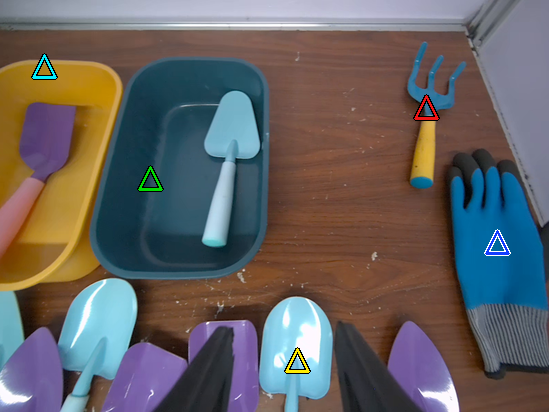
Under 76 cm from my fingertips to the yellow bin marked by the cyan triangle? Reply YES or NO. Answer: YES
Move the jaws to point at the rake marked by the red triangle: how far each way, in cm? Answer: 22.4 cm to the right / 5.7 cm up
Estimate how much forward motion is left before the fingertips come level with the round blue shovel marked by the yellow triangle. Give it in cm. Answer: 8.5 cm
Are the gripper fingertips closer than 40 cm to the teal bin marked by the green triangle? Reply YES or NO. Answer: YES
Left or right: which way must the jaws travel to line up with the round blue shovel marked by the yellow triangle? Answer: Right
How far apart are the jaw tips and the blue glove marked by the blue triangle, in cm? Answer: 32.8 cm
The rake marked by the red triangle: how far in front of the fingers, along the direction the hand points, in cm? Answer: 31.9 cm
